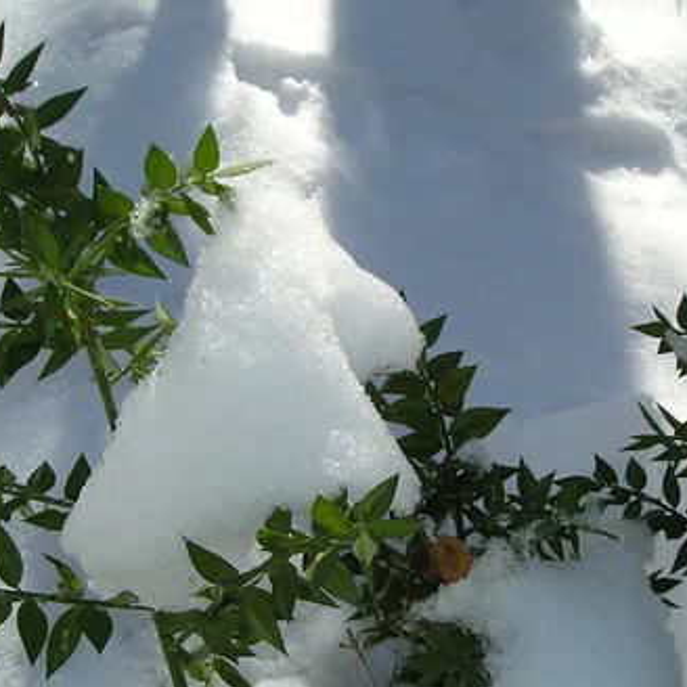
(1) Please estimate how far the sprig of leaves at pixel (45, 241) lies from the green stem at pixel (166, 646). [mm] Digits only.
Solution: 172
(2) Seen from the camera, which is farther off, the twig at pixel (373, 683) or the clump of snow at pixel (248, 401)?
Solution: twig
